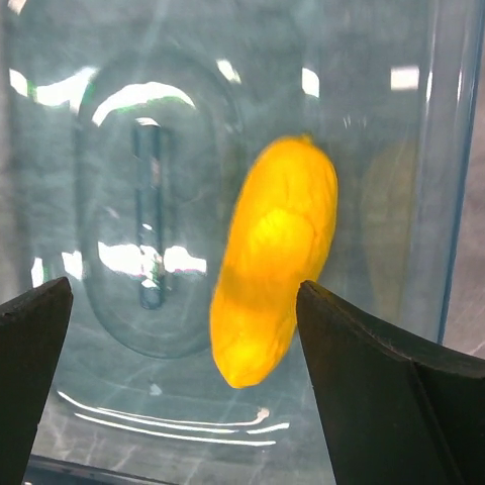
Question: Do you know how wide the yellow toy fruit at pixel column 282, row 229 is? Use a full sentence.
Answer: Edge to edge, the yellow toy fruit at pixel column 282, row 229 spans 1.7 in.

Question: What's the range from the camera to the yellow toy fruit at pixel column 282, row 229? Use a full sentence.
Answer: The distance from the camera to the yellow toy fruit at pixel column 282, row 229 is 6.7 in.

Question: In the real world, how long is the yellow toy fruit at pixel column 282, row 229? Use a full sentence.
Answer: A ruler laid along the yellow toy fruit at pixel column 282, row 229 would read about 4.9 in.

